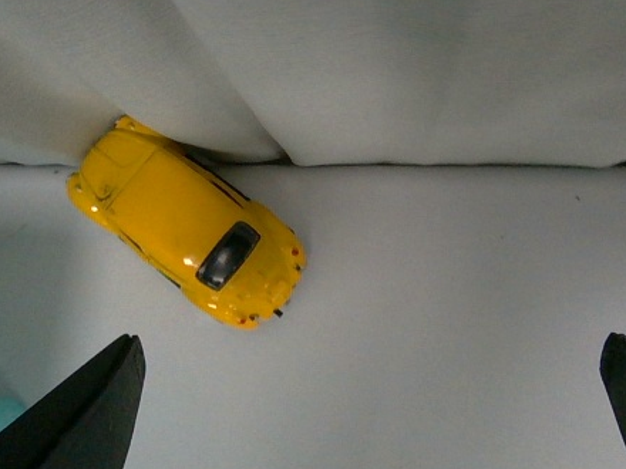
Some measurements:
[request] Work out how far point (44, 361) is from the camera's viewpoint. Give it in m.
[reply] 0.247 m
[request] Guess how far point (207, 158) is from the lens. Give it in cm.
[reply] 25.0 cm
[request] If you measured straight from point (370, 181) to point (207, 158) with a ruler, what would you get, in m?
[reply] 0.072 m
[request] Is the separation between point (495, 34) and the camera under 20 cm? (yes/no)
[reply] yes
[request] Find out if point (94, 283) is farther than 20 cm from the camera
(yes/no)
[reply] yes
